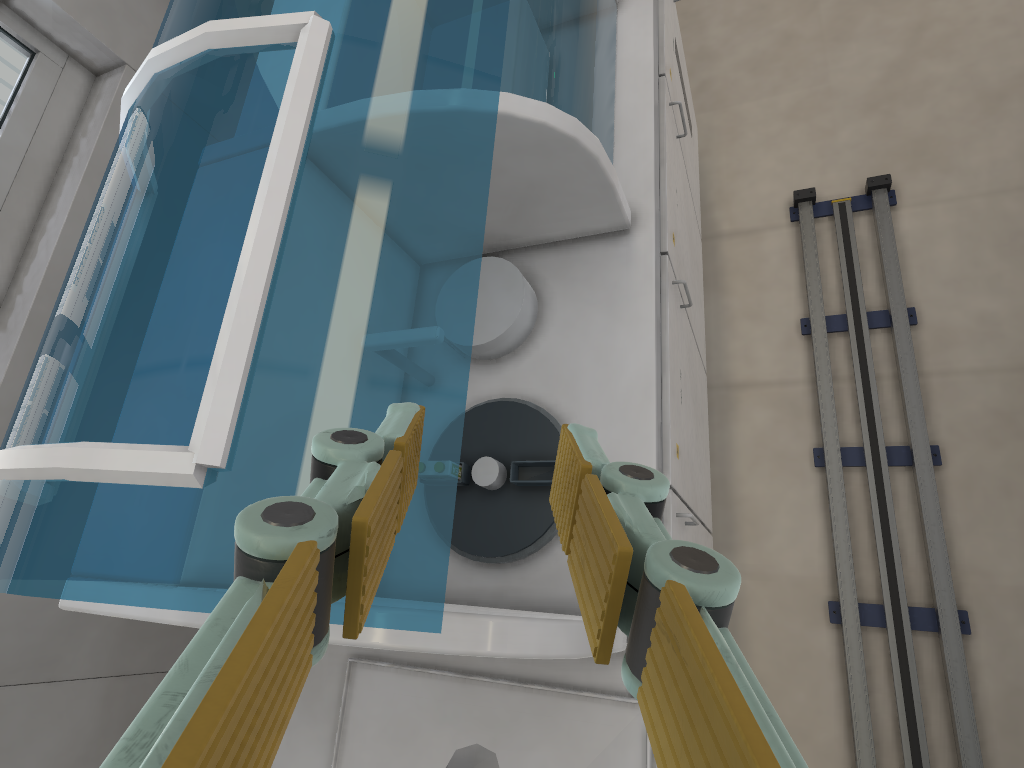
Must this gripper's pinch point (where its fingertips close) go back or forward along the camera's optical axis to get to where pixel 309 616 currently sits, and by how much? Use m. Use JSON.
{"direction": "back", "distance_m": 0.084}

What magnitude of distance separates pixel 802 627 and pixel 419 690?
1161mm

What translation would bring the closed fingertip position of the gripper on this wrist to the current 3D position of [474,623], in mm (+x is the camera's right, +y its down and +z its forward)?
(-39, 268, 537)

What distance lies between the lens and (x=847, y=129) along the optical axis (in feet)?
7.058

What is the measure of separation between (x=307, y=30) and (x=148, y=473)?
33.3 centimetres

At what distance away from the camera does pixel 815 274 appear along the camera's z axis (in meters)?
1.976

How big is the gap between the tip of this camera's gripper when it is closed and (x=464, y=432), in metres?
1.057

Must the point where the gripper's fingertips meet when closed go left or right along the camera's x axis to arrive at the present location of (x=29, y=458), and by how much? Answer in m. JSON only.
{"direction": "left", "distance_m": 0.282}

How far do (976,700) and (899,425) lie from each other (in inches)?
28.74

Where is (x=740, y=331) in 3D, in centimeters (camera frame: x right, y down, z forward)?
(79.7, -18.3, 205.3)

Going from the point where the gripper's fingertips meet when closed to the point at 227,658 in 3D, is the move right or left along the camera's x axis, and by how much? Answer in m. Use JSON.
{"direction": "left", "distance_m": 0.034}

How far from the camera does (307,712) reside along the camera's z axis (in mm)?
1208

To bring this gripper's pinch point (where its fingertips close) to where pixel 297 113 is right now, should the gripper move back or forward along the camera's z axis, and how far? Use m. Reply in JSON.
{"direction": "forward", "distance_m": 0.208}

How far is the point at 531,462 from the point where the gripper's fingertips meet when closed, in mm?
936

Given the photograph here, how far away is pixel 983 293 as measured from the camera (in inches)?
70.62

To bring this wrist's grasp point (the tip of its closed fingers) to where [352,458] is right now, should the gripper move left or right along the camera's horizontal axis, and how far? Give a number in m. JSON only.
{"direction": "left", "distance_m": 0.037}

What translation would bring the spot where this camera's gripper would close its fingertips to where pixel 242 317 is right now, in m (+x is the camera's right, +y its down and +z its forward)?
(-0.155, -0.073, 0.154)

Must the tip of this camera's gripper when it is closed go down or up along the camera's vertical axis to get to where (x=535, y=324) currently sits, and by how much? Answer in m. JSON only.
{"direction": "up", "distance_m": 0.165}

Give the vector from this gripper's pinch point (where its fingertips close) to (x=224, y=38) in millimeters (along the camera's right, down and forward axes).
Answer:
(-214, -300, 252)

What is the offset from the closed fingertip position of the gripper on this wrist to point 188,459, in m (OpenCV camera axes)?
(-0.172, 0.009, 0.125)
